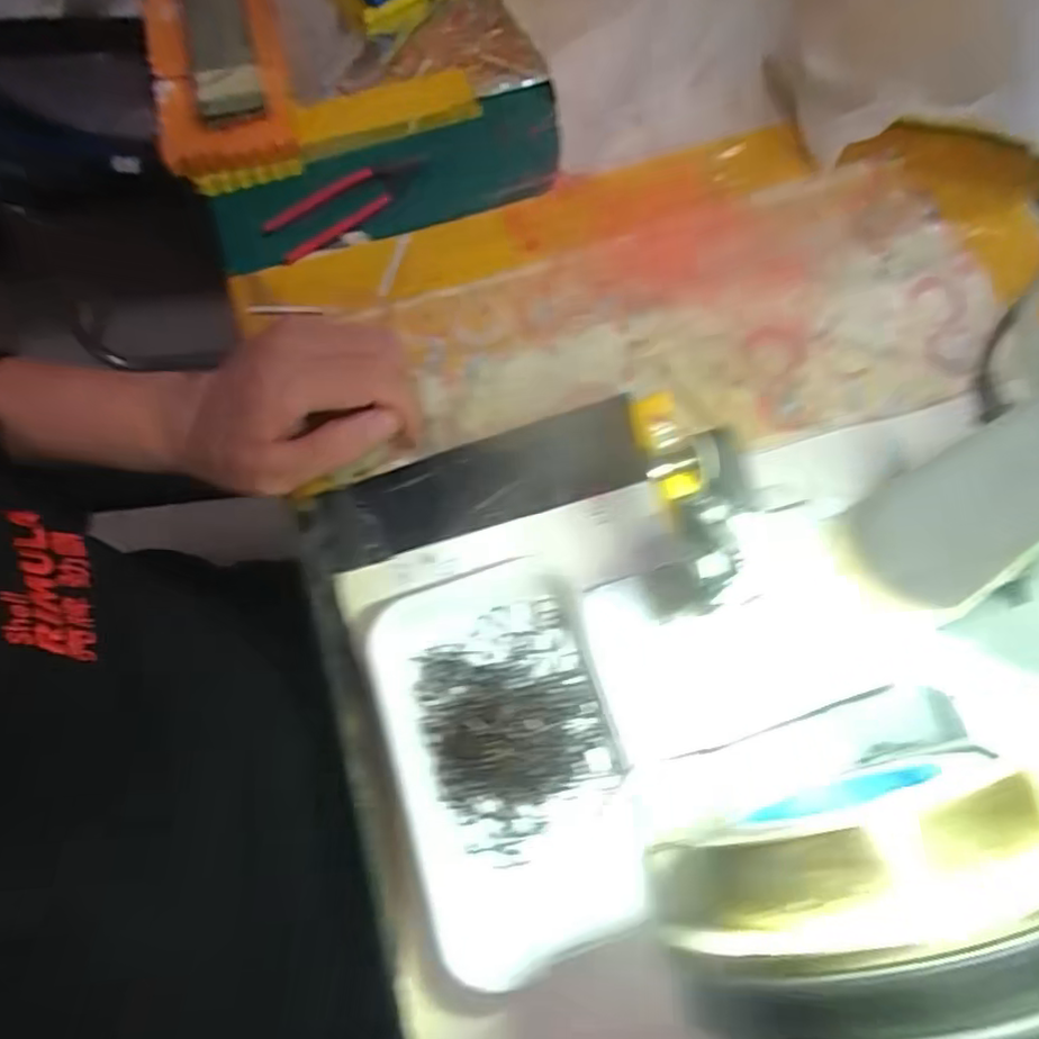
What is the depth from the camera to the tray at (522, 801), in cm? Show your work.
Edges: (459, 577), (555, 963)
Real size across the line of sight ≈ 18.3 cm
Apparent size = √((555 - 459)² + (963 - 577)²) = 398 px
Focal length ≈ 700 px
Distance from the camera = focal length × real size / apparent size = 700 × 18.3 / 398 = 32.2 cm
